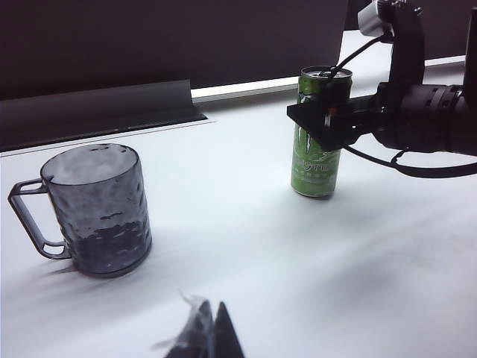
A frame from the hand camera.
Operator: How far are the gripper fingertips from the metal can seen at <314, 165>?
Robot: About 314 mm
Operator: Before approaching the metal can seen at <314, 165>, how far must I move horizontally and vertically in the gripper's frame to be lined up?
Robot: 87 mm right / 96 mm down
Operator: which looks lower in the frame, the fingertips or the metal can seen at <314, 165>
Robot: The fingertips
